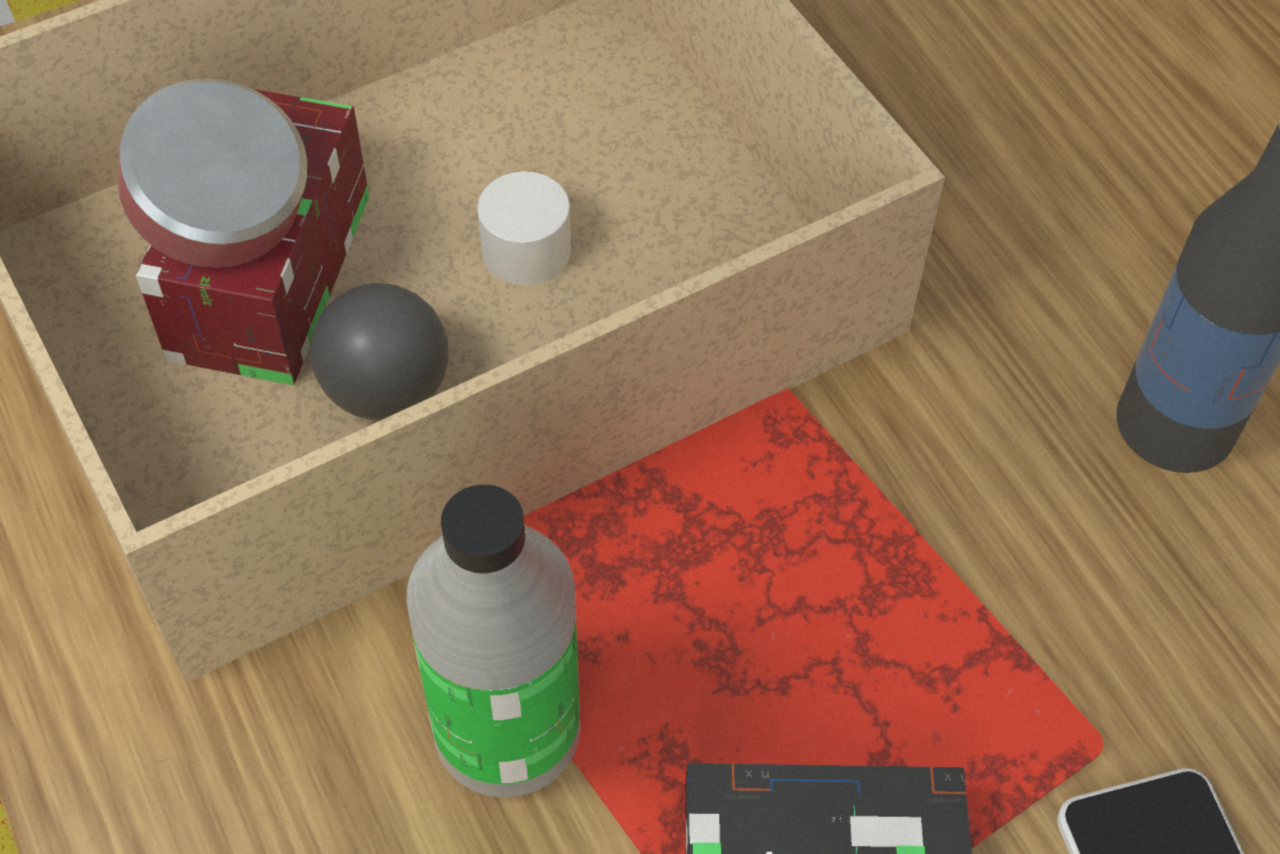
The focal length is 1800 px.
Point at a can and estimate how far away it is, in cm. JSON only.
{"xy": [211, 172], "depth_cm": 82.6}
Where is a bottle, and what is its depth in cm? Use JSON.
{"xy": [496, 646], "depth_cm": 67.2}
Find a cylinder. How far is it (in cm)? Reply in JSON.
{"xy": [524, 228], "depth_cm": 91.3}
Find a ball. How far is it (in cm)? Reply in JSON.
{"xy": [379, 350], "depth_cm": 84.1}
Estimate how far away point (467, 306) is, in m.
0.931
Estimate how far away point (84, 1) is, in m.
1.053
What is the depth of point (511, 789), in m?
0.777
